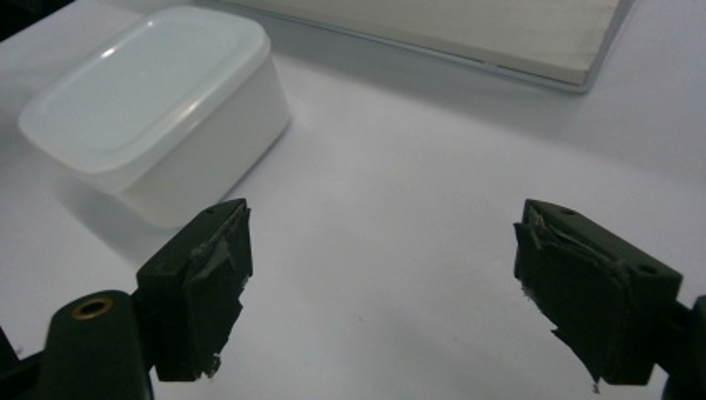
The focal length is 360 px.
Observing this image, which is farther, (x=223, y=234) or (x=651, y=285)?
(x=223, y=234)

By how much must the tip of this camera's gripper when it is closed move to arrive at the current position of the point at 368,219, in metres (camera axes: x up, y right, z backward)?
(-0.004, 0.000, -0.084)

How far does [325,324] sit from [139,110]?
0.140 m

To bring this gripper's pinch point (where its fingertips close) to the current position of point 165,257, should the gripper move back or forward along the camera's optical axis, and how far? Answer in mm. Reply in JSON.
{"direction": "back", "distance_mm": 42}

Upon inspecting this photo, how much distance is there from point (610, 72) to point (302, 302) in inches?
9.04

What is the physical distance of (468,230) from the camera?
0.182 meters

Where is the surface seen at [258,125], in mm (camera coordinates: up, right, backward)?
(44, -56, -216)

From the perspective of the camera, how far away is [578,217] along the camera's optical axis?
82 mm

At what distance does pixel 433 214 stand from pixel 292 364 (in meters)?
0.101

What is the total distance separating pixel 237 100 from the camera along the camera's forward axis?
0.191m

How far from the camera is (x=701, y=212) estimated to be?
167mm

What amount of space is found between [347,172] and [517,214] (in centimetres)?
9.6

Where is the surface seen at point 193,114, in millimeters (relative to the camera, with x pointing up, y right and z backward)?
(41, -76, -173)

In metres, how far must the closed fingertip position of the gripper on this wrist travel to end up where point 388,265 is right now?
0.073

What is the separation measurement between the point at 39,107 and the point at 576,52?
1.013 ft

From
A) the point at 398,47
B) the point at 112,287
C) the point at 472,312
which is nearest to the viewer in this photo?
the point at 472,312

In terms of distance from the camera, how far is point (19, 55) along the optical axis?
38.1cm

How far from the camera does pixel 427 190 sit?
0.200 metres

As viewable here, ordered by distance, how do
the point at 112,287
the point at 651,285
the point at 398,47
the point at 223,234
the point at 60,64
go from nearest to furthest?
1. the point at 651,285
2. the point at 223,234
3. the point at 112,287
4. the point at 398,47
5. the point at 60,64

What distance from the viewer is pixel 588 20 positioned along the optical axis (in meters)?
0.232

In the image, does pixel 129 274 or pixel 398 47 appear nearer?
pixel 129 274

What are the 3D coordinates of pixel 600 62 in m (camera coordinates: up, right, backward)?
(0.082, 0.147, -0.214)

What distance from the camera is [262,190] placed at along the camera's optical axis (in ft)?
0.725

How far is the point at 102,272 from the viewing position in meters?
0.208

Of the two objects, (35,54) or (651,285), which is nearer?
(651,285)

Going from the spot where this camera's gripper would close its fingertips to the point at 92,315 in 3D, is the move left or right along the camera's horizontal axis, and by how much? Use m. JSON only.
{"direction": "left", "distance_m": 0.054}

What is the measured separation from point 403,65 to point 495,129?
0.283ft
